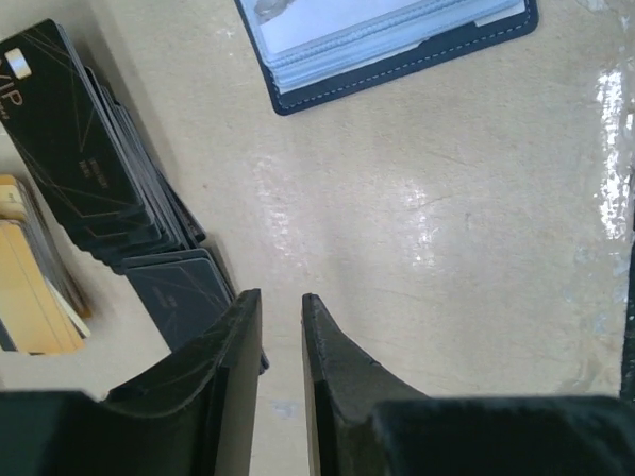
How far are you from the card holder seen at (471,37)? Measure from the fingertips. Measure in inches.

I estimate 4.6 inches.

